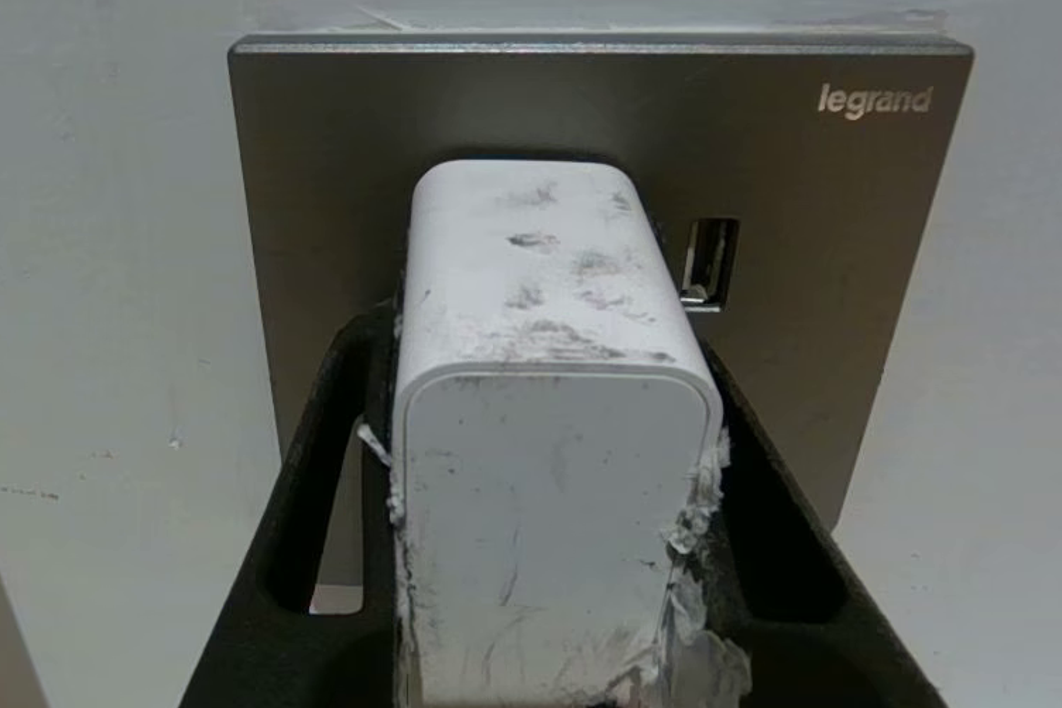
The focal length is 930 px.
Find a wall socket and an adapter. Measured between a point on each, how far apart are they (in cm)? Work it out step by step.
Wall socket: pixel (846, 286), depth ≈ 12.5 cm
Adapter: pixel (551, 455), depth ≈ 8.9 cm
Gap in the image plane ≈ 4.9 cm
Depth gap = 12.5 - 8.9 = 3.6 cm
Straight-line distance = √(gap in the image plane² + depth gap²) = √(4.9² + 3.6²) = 6.1 cm
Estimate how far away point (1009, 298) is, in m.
0.13
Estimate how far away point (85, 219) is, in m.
0.13
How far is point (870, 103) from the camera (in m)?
0.11
